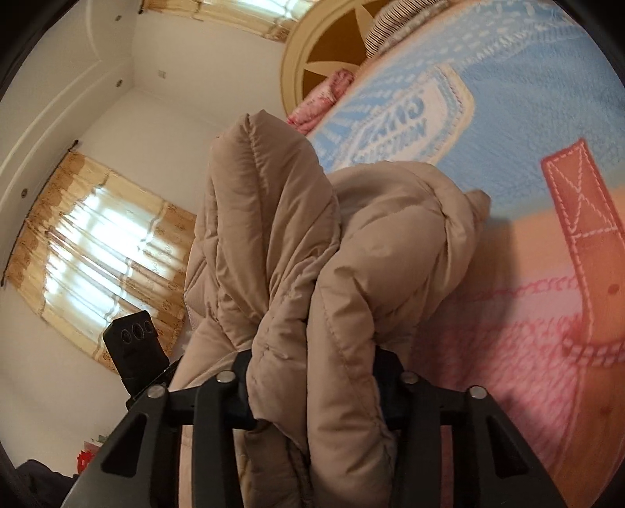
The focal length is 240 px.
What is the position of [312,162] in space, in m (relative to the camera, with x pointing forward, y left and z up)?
(0.113, 0.001, 0.053)

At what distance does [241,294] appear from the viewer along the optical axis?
0.373 feet

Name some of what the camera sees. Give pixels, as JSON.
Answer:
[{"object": "blanket", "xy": [527, 332]}]

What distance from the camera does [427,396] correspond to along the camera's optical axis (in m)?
0.063

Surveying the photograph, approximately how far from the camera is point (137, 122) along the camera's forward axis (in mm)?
1623

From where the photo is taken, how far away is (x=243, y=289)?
11.2 centimetres

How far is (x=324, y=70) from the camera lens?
1.270m

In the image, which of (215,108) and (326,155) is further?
(215,108)

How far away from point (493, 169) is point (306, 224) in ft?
0.586

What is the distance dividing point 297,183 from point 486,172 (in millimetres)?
172

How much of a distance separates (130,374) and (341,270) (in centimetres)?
23.0

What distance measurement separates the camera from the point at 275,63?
1326 millimetres

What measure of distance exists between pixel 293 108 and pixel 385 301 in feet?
6.709

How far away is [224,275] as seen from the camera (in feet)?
0.376

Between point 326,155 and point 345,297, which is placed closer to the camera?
point 345,297

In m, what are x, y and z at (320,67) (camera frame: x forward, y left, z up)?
(1.252, -0.040, 1.410)

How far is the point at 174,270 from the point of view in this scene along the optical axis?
166.9 centimetres

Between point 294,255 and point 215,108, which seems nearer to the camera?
point 294,255
